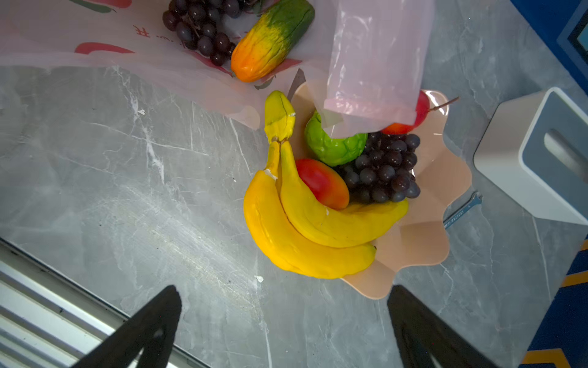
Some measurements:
(1) Numbering them 1 and 2 from the right in this photo, which gets number 1, the green-to-orange oblong fruit at x=260, y=52 or the banana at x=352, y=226?
Solution: the banana
(2) Which side of the gripper, from the camera's view, would an incorrect description put the green lime on, right or left?
Solution: left
(3) Should a hand pushing the green lime toward the gripper rest on its left side, camera's view?
Solution: no
